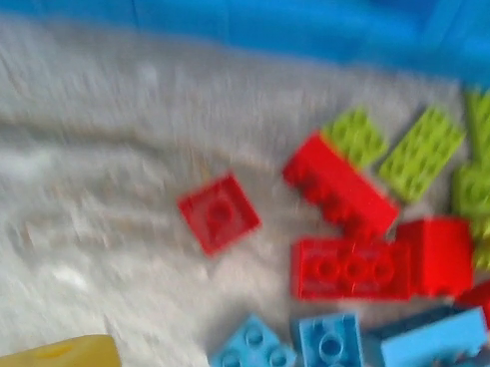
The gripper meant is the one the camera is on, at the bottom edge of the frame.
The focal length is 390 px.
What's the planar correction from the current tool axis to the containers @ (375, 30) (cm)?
right by 3.5, then up by 6.9
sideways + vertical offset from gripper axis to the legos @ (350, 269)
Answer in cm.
right by 2.5, then down by 5.0
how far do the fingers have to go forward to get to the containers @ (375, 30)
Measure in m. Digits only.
0.148
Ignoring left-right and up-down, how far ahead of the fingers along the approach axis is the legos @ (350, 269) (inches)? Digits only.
4.4
